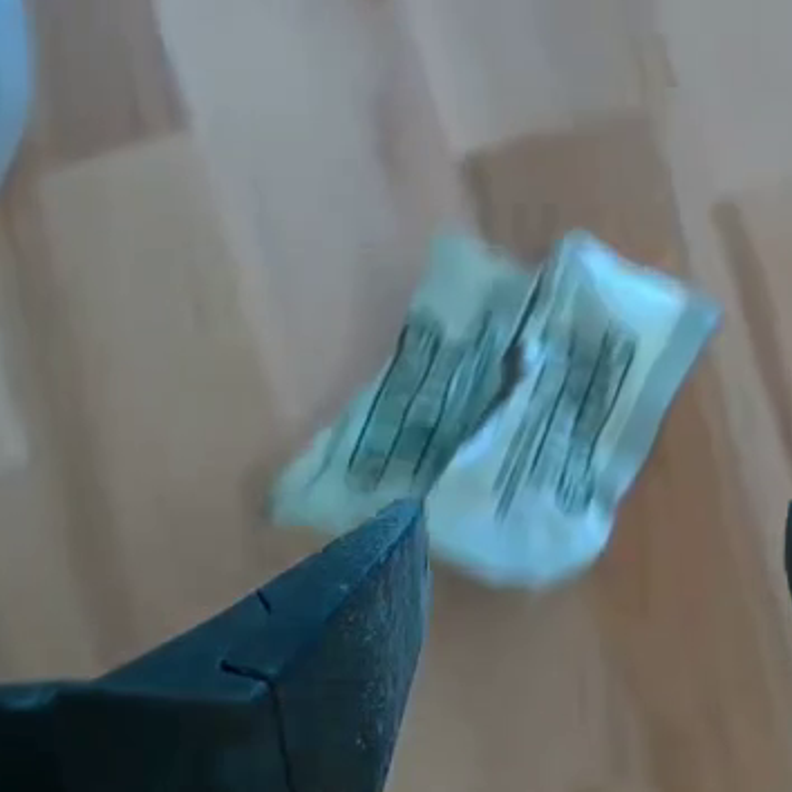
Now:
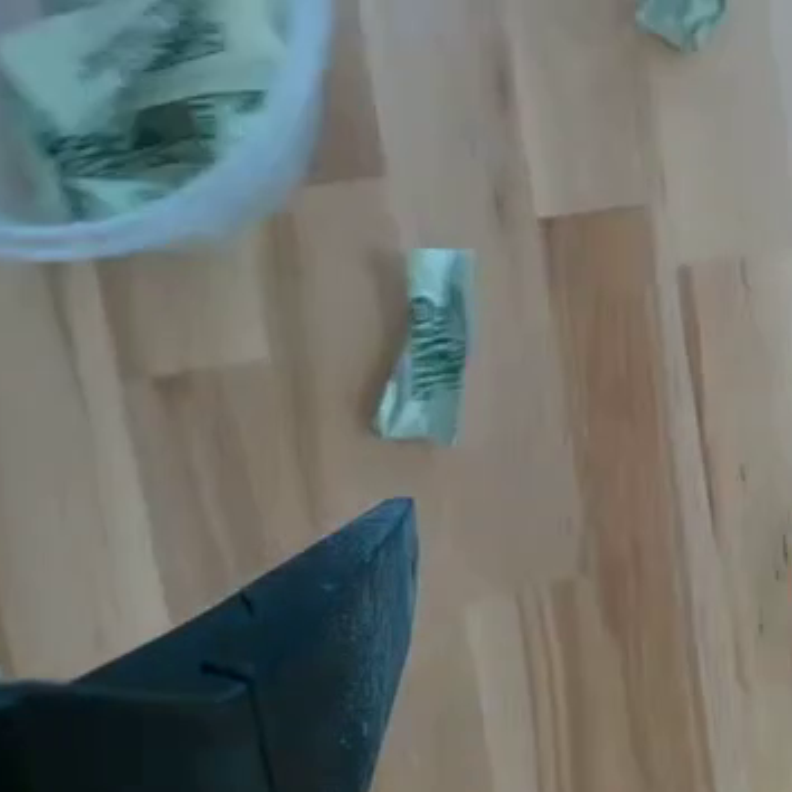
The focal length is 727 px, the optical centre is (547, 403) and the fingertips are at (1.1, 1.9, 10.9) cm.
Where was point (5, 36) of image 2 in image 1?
out of view
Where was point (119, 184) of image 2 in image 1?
out of view
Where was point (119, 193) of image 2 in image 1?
out of view
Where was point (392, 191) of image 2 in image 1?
[205, 152]
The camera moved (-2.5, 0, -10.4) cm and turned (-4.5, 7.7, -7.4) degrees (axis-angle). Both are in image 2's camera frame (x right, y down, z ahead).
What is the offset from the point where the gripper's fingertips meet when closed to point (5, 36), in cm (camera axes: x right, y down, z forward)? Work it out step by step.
Match in image 1: out of view, so can't triangulate
Estimated depth ≈ 19.5 cm
Right of the camera ≈ -14.8 cm
Down from the camera ≈ -10.0 cm
Offset = (right, down, depth) - fingertips = (-14.8, -10.0, 19.5) - (1.1, 1.9, 10.9) = (-15.9, -11.9, 8.6) cm
Is that point where the fingertips would close? no
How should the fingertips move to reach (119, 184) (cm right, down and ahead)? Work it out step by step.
Match in image 1: out of view, so can't triangulate
Estimated depth ≈ 19.5 cm
Right of the camera = (x - centre x) * depth / focal length = (119 - 547) * 19.5 / 727 = -11.5 cm
Down from the camera = (y - centre y) * depth / focal length = (184 - 403) * 19.5 / 727 = -5.9 cm
Offset = (right, down, depth) - fingertips = (-11.5, -5.9, 19.5) - (1.1, 1.9, 10.9) = (-12.6, -7.8, 8.6) cm
Is that point where the fingertips would close? no
